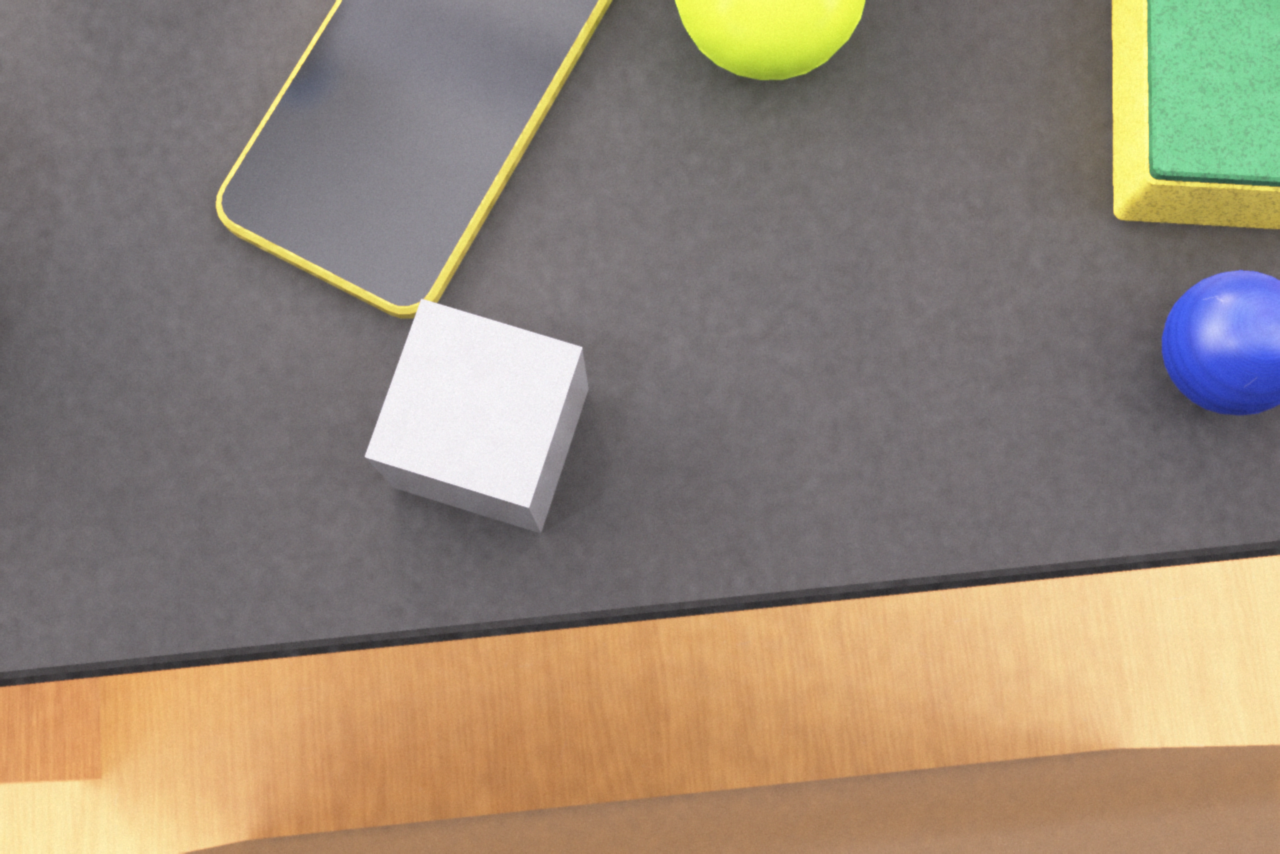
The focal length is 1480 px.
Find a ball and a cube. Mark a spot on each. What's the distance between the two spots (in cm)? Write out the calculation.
Ball: at (1227, 343), depth: about 42.1 cm
Cube: at (480, 415), depth: about 40.9 cm
Offset across the image: about 21.2 cm
Depth offset = 42.1 - 40.9 = 1.2 cm
Straight-line distance = sqrt(offset across the image^2 + depth offset^2) = sqrt(21.2^2 + 1.2^2) = 21.2 cm
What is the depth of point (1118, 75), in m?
0.474
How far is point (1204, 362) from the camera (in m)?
0.426
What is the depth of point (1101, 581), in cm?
137.5
